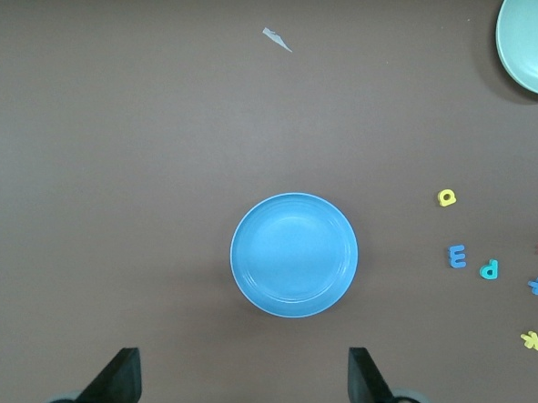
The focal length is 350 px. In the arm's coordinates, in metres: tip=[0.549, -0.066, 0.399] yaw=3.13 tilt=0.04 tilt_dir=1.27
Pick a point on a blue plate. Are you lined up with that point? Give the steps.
Blue plate: pixel (294, 247)
Spot straight below the gripper: (264, 229)
Offset right in the image ≈ 0.047 m
Offset up in the image ≈ -0.030 m
Image right, in the arm's axes = (cos(yaw), sin(yaw)) = (cos(3.13), sin(3.13)) = (-1.000, 0.012)
Image up, in the arm's axes = (-sin(yaw), cos(yaw)) = (-0.012, -1.000)
Move = offset right × image right + offset up × image up = 0.047 × (-1.000, 0.012) + (-0.030) × (-0.012, -1.000) = (-0.047, 0.031) m
New position = tip + move = (0.549, -0.066) + (-0.047, 0.031) = (0.502, -0.035) m
Distance to move = √((-0.047)² + 0.031²) = 0.056 m
Lined up (within 0.02 m)? 0.056 ≥ 0.02, so no
